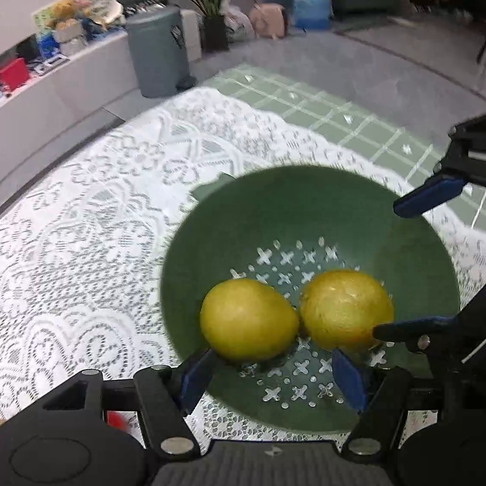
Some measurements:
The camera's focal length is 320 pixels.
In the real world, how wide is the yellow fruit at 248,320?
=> 6.7 cm.
